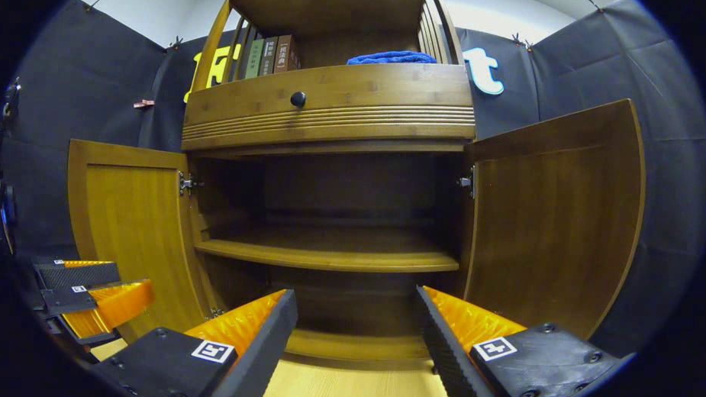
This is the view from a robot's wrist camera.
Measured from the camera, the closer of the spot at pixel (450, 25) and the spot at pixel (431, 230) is the spot at pixel (450, 25).
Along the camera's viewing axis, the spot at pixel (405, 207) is 23.7 centimetres out.
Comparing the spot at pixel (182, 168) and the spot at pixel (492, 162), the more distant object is the spot at pixel (182, 168).
